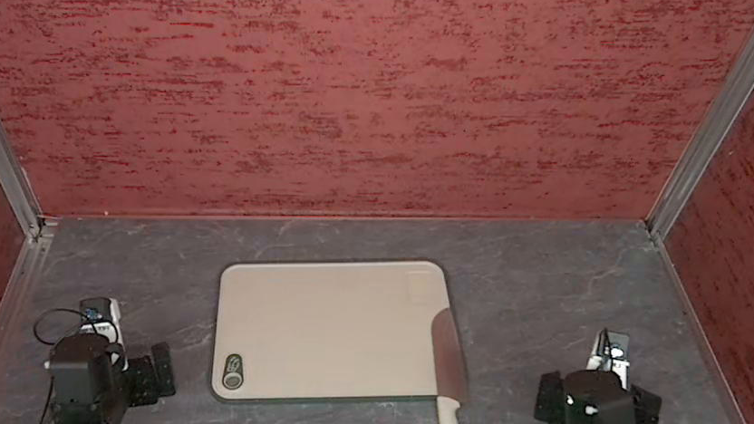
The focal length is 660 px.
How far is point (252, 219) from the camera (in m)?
1.244
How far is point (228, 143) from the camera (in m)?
1.135
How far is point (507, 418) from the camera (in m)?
0.982
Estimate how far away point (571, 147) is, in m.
1.144
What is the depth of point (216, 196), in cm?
123.5
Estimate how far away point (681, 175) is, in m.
1.164
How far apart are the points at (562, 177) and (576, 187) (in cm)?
4.1
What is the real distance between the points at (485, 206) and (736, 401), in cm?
52.6
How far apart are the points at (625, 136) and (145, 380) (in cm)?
88.7
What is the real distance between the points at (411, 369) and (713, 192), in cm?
60.8
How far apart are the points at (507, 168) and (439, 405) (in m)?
0.467
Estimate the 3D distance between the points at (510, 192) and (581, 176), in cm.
12.7
